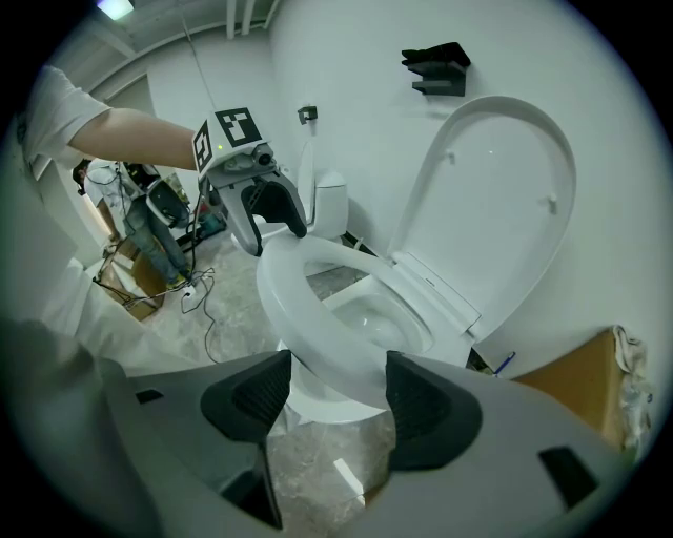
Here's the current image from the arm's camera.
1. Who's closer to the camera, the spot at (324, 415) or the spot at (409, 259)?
spot at (324, 415)
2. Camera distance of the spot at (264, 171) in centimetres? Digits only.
19.1
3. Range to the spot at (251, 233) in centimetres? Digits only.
15.9
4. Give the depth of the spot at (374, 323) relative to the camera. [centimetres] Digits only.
58.4
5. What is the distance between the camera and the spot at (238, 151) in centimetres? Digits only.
13.9
